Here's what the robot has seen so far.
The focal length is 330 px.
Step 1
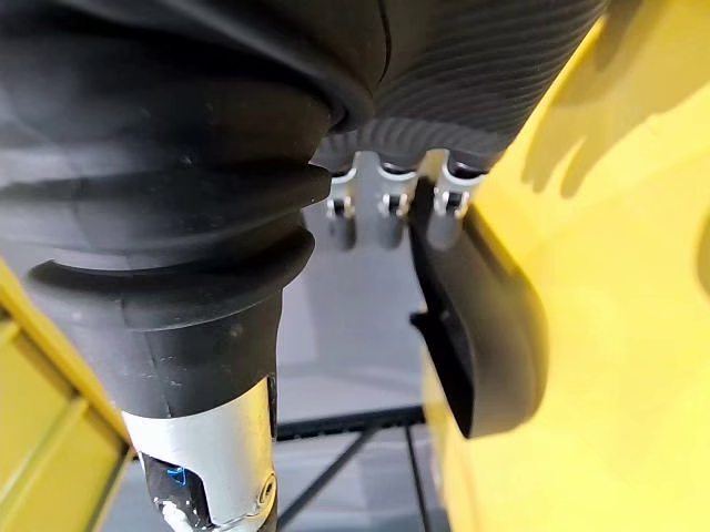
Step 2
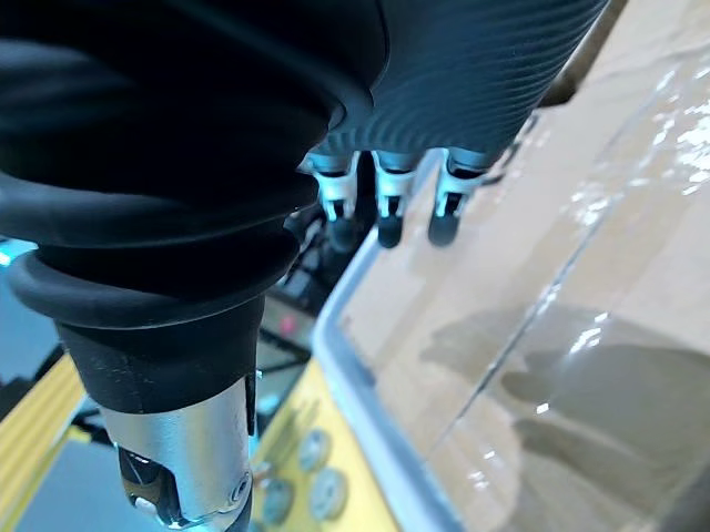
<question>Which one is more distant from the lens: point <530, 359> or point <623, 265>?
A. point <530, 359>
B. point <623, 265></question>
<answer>A. point <530, 359></answer>
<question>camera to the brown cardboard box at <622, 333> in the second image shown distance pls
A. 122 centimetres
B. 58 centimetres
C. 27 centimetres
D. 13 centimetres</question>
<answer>D. 13 centimetres</answer>
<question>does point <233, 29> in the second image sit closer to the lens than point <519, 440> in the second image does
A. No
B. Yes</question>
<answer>B. Yes</answer>
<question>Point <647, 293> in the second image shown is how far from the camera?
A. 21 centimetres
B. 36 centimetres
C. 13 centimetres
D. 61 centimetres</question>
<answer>C. 13 centimetres</answer>
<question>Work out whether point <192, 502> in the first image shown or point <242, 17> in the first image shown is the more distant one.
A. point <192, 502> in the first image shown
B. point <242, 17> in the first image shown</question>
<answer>A. point <192, 502> in the first image shown</answer>
